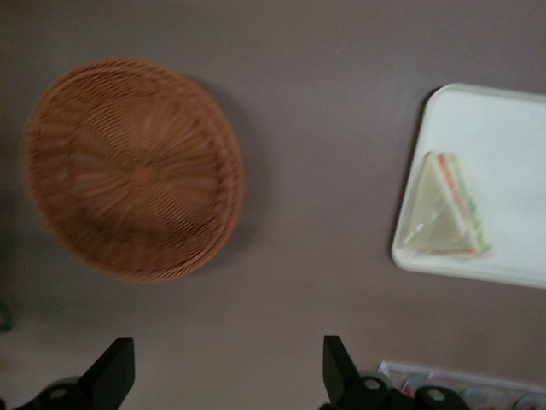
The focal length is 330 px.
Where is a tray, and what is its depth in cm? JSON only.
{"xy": [502, 137], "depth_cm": 46.1}
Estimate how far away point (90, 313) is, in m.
0.542
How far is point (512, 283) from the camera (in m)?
0.508
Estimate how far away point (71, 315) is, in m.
0.544
